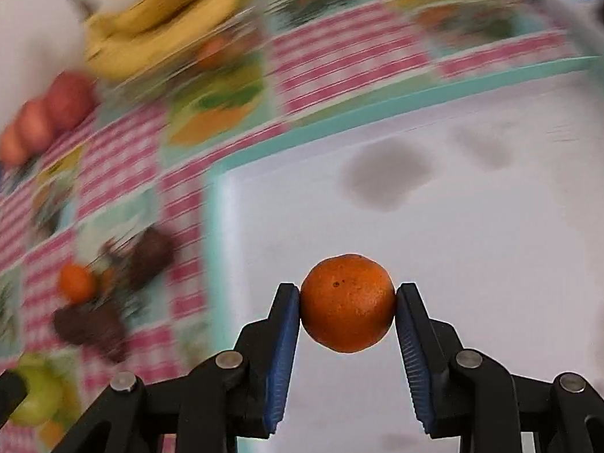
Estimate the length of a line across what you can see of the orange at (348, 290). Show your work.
Physical size ≈ 3.5 cm
Edge pixels: (348, 254), (348, 353)
Apparent size = 353 - 254 = 99 px
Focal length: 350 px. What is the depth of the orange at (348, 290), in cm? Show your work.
Distance from the camera = focal length * physical size / apparent size = 350 * 3.5 / 99 = 12.4 cm
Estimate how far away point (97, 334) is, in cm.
20.1
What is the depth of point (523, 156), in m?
0.21
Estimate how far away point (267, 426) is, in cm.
6.4
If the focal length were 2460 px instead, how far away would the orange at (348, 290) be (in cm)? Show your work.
Distance from the camera = focal length * physical size / apparent size = 2460 * 3.5 / 99 = 87.0 cm
